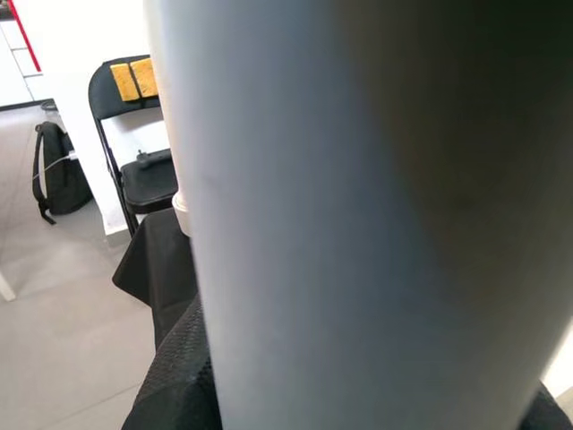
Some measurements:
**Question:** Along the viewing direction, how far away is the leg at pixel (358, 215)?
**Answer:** 5.1 cm

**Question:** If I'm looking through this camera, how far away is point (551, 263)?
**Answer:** 5.5 cm

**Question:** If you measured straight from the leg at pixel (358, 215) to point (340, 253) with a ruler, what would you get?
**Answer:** 0.7 cm

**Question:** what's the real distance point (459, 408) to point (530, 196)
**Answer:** 4.0 cm

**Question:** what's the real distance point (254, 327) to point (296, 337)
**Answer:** 0.7 cm

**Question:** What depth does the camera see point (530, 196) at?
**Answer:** 4.9 cm

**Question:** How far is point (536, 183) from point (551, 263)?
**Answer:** 1.5 cm

